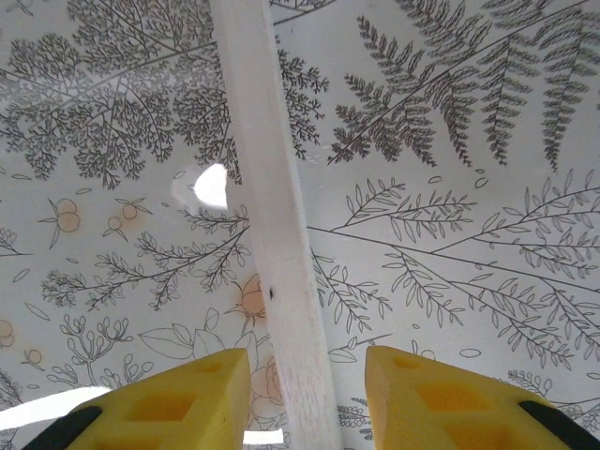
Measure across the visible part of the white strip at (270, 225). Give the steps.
Actual span: about 2.3 cm
Edges: (250, 229), (305, 219)
Span in pixels = sqrt((305 - 250)^2 + (229 - 219)^2) = 56 px
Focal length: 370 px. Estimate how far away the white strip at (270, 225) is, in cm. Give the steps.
Distance = focal length * actual span / span in pixels = 370 * 2.3 / 56 = 15.2 cm
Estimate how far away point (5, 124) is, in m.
0.160
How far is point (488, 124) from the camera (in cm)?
13.5
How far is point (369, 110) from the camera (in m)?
0.140
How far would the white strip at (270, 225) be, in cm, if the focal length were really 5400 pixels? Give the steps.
Distance = focal length * actual span / span in pixels = 5400 * 2.3 / 56 = 221.8 cm
